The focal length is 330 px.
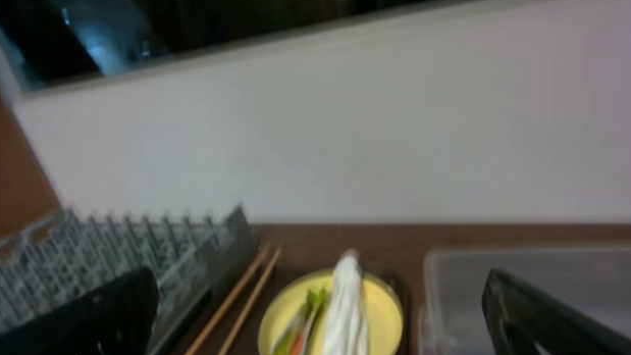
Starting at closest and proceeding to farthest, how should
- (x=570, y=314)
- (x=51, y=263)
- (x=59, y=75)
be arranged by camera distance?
(x=570, y=314) < (x=51, y=263) < (x=59, y=75)

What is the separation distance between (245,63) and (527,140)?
501 millimetres

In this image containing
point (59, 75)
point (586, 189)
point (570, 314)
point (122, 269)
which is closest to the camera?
point (570, 314)

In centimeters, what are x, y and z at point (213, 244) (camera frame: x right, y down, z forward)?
(-17.0, 11.1, 55.2)

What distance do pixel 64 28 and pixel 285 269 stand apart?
0.74 meters

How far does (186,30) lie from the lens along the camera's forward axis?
65.2cm

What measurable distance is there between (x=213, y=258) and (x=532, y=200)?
1.788ft

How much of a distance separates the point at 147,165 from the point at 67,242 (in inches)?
9.23

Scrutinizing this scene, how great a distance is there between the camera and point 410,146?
582mm

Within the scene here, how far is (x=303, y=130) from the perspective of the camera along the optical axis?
63.3 cm

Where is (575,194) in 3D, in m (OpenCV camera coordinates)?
(0.422, 0.027, 0.531)

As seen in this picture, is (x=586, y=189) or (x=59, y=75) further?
(x=59, y=75)

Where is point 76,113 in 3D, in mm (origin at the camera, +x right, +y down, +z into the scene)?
(-584, -156, 803)

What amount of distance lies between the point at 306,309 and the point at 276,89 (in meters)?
0.39

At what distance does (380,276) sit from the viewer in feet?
1.68

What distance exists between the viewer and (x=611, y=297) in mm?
358

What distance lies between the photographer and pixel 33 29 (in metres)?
0.78

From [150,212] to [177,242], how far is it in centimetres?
26.4

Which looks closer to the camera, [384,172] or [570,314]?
[570,314]

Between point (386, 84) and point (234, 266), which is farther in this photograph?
point (234, 266)

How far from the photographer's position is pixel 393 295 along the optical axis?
468 millimetres

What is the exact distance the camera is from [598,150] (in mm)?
495

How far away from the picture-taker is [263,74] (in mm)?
613
